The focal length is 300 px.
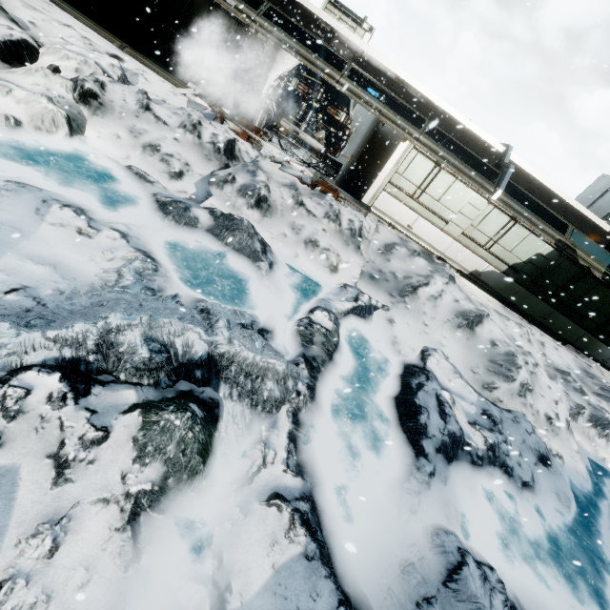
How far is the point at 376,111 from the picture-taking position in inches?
443

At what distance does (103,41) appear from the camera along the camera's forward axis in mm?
10750

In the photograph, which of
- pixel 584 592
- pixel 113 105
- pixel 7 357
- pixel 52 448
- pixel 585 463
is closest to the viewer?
pixel 52 448

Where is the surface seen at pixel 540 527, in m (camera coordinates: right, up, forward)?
(4.80, -4.53, 6.21)

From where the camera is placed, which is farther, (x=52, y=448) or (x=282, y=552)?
(x=282, y=552)

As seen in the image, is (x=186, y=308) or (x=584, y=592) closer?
(x=186, y=308)

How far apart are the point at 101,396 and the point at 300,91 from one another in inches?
804

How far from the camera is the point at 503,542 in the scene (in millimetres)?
5531

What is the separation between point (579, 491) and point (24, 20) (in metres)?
19.8

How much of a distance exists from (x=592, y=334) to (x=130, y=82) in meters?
20.0

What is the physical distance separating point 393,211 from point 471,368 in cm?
684

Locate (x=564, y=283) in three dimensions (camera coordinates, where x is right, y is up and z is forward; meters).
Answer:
(10.57, 0.87, 12.41)

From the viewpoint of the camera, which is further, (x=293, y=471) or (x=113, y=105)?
(x=113, y=105)

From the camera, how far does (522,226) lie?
38.4ft

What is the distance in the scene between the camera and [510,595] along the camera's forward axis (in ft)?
15.0

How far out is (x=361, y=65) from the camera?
39.8 feet

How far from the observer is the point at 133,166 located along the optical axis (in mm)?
7562

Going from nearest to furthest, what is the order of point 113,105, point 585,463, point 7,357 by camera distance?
point 7,357, point 113,105, point 585,463

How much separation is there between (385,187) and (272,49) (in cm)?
619

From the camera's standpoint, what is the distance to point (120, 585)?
2744mm

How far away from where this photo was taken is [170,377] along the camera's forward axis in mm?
4027

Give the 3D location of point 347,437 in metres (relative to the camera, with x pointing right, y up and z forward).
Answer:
(0.76, -2.36, 5.46)

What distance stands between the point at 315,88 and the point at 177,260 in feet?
55.3
